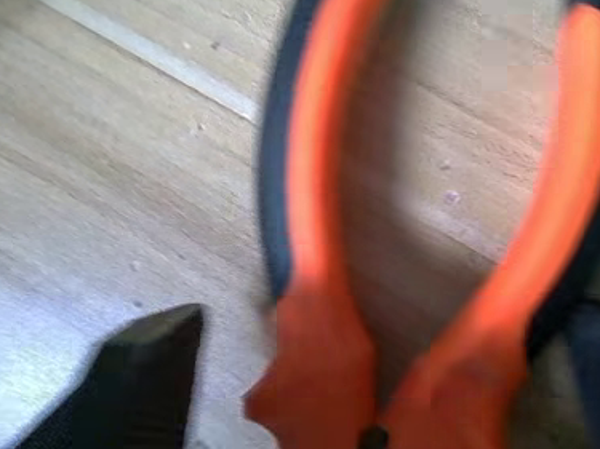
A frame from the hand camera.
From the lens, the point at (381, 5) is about 11.2 centimeters away.
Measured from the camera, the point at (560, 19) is 11.1 centimeters away.
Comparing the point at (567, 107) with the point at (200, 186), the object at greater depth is the point at (200, 186).
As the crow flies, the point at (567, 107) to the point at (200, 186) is 6.7 centimeters.
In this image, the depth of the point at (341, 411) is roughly 9.6 centimeters.
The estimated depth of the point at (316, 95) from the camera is 10.5 centimeters.
